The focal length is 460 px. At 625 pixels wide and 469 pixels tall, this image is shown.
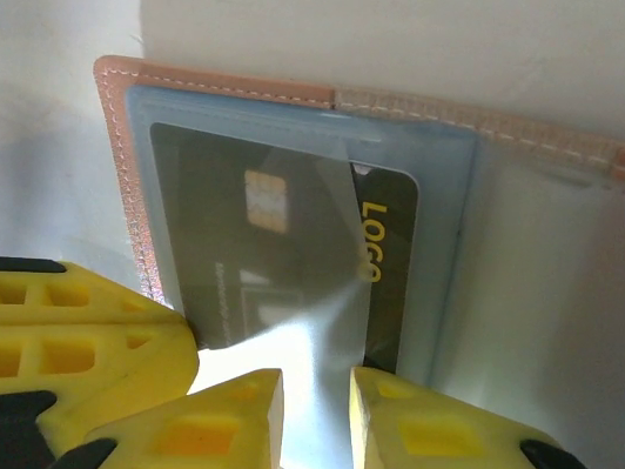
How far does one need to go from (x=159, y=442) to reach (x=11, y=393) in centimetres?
3.4

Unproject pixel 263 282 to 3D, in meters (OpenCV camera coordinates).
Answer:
(-0.010, 0.010, 0.093)

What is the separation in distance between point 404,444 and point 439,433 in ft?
0.037

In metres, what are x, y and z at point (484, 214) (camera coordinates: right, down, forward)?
(0.026, -0.003, 0.070)

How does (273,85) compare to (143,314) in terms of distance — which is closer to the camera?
(273,85)

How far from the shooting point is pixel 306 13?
76 millimetres

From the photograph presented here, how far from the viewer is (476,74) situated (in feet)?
0.217

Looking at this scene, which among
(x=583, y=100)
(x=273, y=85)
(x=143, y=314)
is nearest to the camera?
(x=583, y=100)

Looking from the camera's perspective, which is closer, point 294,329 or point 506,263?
point 506,263

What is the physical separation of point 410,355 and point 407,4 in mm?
58

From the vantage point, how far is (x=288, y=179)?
7.8 centimetres

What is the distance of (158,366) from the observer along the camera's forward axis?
0.101m

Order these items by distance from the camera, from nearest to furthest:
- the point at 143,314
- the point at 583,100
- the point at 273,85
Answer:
1. the point at 583,100
2. the point at 273,85
3. the point at 143,314

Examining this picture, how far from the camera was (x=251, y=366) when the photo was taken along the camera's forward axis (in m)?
0.109

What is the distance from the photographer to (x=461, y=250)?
7.4 centimetres

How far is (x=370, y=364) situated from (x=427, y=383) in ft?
0.036

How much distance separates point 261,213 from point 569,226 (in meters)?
0.050

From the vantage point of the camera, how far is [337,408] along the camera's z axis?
100mm

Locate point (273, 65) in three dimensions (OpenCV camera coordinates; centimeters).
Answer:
(-0.7, -3.1, 8.4)

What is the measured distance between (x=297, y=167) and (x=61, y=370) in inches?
2.67

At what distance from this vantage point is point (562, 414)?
3.14 inches

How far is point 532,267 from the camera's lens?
7.1cm

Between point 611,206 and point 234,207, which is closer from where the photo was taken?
point 611,206
